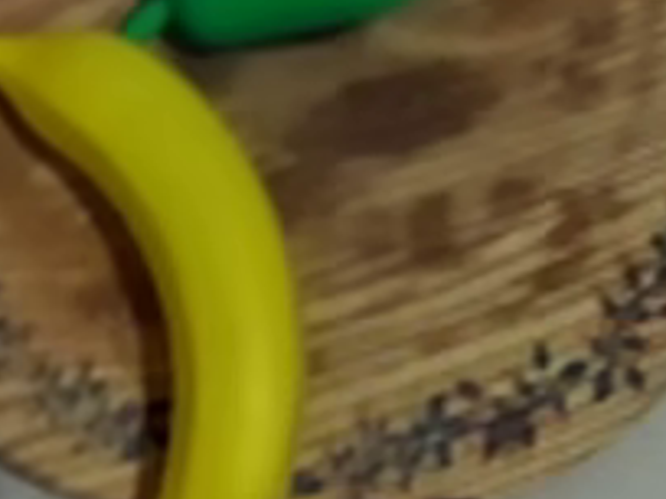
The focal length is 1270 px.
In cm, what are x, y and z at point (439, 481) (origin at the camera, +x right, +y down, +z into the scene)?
(2.9, 6.3, 33.8)

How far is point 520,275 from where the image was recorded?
1.174 ft

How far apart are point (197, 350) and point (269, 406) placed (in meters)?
0.021

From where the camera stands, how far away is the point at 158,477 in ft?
1.049

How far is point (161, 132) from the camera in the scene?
1.000 feet

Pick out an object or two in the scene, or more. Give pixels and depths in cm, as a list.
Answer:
- banana (177, 298): 30.2 cm
- wooden board (599, 119): 37.4 cm

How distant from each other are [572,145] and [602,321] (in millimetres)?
53

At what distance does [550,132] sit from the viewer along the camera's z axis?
37.0cm

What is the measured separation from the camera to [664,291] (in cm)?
36.5

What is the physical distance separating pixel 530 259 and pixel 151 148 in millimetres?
118

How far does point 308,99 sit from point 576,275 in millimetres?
92

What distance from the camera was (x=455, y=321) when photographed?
351 millimetres

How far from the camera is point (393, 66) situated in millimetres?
363

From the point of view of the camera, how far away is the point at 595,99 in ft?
1.232

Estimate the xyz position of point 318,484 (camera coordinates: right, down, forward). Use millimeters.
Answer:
(-4, 62, 330)
